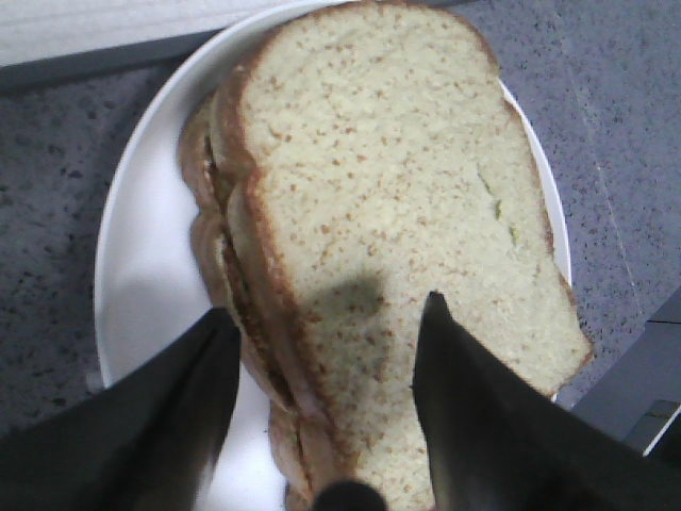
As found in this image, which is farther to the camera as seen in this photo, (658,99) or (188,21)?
(658,99)

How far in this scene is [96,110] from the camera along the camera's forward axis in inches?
5.71

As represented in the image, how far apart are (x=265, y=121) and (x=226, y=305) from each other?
0.168ft

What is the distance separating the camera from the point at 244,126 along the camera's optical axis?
125 millimetres

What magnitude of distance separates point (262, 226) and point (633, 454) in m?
0.087

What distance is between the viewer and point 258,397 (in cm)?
16.1

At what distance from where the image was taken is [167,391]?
0.080 meters

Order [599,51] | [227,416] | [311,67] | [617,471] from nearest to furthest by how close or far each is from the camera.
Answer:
[617,471] → [227,416] → [311,67] → [599,51]

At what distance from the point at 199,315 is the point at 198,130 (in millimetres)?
53

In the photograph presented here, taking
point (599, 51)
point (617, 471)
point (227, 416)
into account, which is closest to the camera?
point (617, 471)

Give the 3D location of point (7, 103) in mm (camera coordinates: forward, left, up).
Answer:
(134, 85, 33)

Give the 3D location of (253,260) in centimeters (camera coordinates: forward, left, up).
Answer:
(13.1, 2.2, -0.7)

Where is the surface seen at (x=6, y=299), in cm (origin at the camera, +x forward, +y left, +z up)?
(13.1, 8.3, -1.7)

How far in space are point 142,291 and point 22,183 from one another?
0.040m

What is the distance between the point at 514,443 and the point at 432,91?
0.355 feet

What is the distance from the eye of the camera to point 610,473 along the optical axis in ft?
0.215

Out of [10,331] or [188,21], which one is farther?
[188,21]

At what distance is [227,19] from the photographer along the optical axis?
0.528 feet

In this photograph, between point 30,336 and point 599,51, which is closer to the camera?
point 30,336

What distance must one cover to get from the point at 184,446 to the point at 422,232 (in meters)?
0.090

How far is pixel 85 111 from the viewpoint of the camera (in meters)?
0.143

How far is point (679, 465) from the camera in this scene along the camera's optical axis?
47.4 centimetres

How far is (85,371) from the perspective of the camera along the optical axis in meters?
0.139
